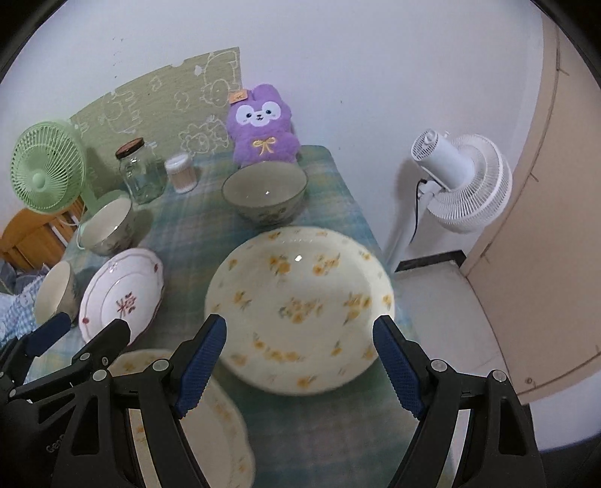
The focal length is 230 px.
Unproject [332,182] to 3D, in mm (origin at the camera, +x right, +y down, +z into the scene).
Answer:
(63, -143, 424)

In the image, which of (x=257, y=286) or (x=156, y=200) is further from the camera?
(x=156, y=200)

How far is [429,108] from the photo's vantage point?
1.570 ft

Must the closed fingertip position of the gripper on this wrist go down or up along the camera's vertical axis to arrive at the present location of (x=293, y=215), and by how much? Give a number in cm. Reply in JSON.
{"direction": "up", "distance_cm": 10.4}

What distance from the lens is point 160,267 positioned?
27.5 cm

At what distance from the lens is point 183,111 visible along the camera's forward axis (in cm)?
41.2

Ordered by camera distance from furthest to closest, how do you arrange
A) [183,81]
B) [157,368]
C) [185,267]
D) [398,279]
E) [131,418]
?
1. [398,279]
2. [183,81]
3. [185,267]
4. [131,418]
5. [157,368]

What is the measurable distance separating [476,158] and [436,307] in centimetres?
82.0

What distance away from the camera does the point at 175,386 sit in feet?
0.207

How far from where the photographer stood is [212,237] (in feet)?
1.149

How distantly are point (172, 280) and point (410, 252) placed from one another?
1027 millimetres

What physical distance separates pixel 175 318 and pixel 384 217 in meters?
0.752

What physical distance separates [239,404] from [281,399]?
0.044 m

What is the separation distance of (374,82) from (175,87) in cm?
46.9

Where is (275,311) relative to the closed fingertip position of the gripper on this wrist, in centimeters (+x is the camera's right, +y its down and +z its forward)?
(-2.8, 2.6, 13.4)

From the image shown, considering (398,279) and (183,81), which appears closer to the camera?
(183,81)

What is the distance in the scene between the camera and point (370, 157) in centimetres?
60.0

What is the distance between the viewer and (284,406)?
0.198m

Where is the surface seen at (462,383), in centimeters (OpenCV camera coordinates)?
(6.0, 4.6, 6.0)

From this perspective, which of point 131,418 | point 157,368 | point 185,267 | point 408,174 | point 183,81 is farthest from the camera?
point 408,174

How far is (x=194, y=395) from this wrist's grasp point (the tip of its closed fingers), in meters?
0.074

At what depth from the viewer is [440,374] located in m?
0.064

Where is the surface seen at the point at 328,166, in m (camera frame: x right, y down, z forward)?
(0.063, -0.195, 0.466)

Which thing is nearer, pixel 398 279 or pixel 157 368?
pixel 157 368

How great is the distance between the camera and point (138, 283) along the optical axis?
28.9 centimetres

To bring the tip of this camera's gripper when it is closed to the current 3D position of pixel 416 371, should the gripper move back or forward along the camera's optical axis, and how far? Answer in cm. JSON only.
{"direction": "back", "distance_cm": 6.0}

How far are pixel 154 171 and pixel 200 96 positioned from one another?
0.199m
